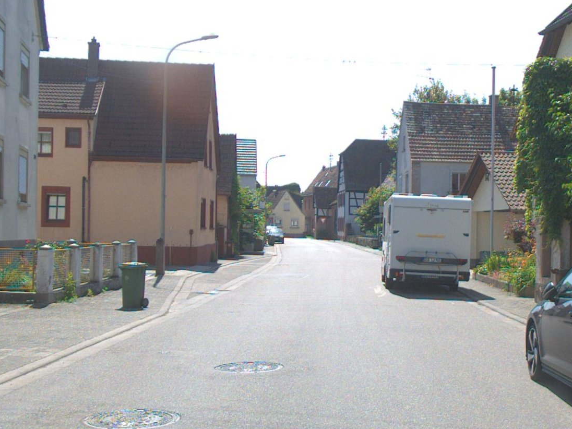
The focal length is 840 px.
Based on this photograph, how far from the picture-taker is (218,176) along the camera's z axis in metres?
48.9

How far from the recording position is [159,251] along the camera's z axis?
37.2 m

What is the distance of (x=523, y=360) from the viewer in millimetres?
10570

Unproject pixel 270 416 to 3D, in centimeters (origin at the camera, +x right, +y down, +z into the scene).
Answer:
(-13, 165, 720)

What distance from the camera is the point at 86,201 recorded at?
1456 inches

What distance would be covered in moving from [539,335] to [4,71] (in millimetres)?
15459

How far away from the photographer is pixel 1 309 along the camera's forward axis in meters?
16.5

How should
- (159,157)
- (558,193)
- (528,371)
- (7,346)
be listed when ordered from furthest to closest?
(159,157), (558,193), (7,346), (528,371)

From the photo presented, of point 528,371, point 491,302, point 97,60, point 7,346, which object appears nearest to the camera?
point 528,371

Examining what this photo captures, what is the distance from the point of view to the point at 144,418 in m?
7.24

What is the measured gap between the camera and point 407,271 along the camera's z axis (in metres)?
23.4

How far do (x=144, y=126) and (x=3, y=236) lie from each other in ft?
59.5

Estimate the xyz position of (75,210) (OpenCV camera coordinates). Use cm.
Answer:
(-910, -19, 3694)

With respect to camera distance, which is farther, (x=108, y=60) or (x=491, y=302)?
(x=108, y=60)

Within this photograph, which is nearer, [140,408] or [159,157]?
[140,408]

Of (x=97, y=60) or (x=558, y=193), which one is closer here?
(x=558, y=193)

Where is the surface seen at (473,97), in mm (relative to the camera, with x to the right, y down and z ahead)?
(14125, -8443, 63317)

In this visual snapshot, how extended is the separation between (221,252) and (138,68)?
1183 cm

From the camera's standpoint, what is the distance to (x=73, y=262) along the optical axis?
1948 centimetres

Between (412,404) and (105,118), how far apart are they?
3244 cm

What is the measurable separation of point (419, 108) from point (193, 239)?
24523 mm

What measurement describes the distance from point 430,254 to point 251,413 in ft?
55.2

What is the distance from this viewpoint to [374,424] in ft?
22.5
